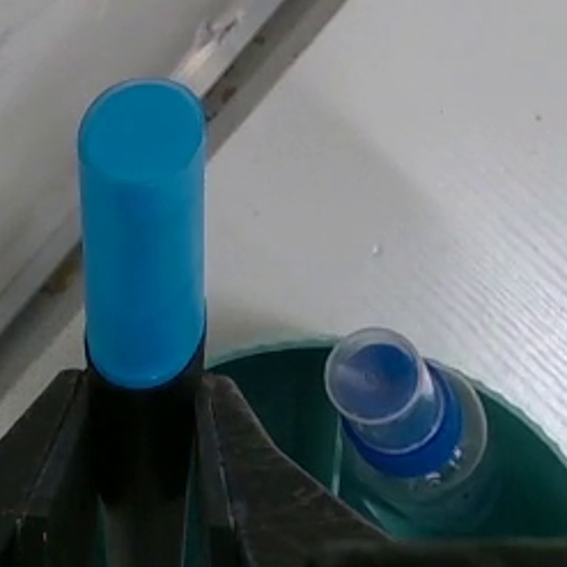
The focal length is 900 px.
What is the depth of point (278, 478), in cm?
9.6
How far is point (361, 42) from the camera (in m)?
0.302
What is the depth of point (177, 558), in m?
0.158
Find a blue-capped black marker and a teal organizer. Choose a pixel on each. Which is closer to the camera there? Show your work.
Blue-capped black marker: pixel (141, 136), depth: about 10.3 cm
Teal organizer: pixel (542, 503), depth: about 22.1 cm
Comparison: 10.3 < 22.1
Answer: blue-capped black marker
